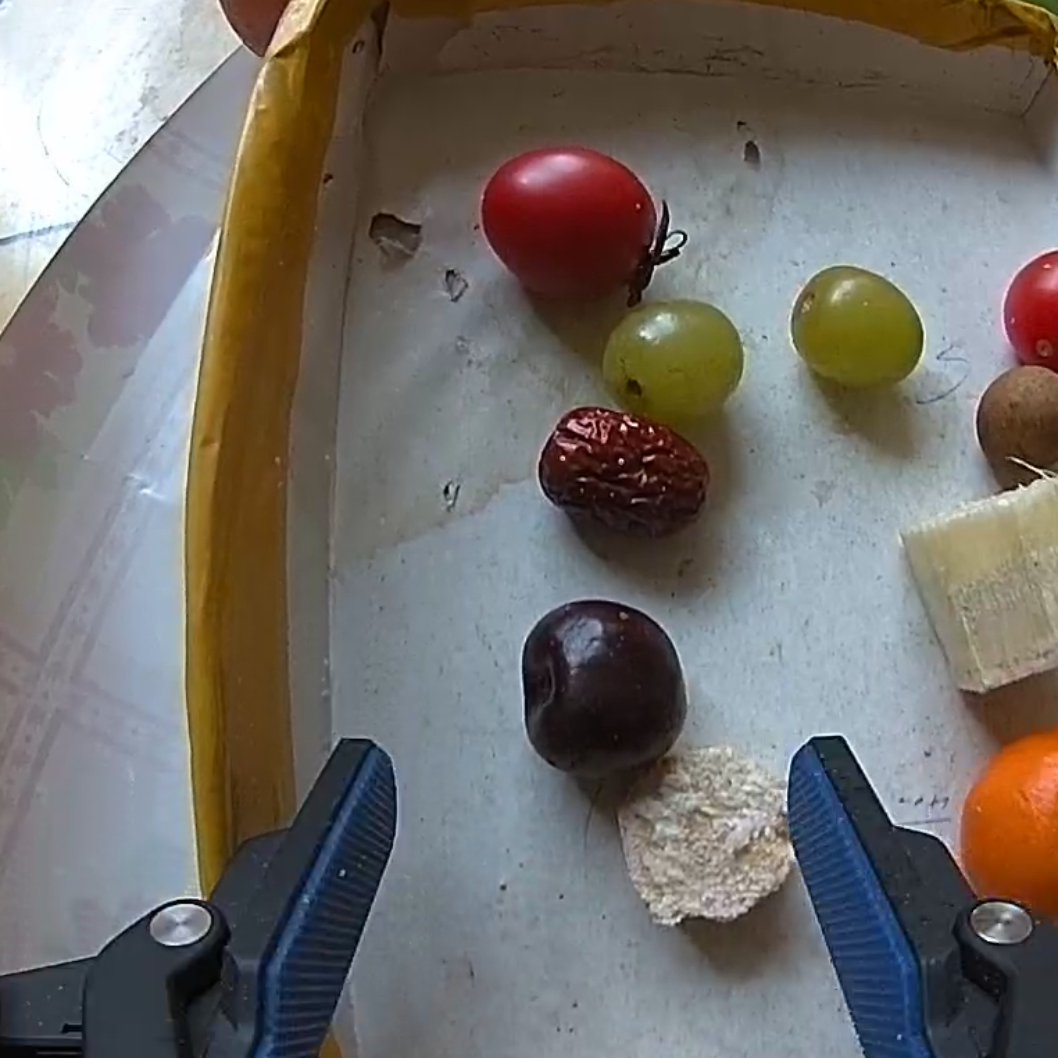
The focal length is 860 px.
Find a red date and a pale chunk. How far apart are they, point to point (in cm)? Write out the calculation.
Red date: pixel (625, 471), depth ≈ 14.4 cm
Pale chunk: pixel (704, 835), depth ≈ 13.1 cm
Gap in the image plane ≈ 6.0 cm
Depth gap = 14.4 - 13.1 = 1.3 cm
Straight-line distance = sqrt(gap in the image plane^2 + depth gap^2) = sqrt(6.0^2 + 1.3^2) = 6.1 cm
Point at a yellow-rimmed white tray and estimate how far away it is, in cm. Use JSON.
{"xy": [243, 318], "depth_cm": 11.6}
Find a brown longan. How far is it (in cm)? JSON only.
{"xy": [1028, 415], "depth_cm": 15.2}
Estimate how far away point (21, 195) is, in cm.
21.5
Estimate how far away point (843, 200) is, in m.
0.184
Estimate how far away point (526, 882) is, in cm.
14.0
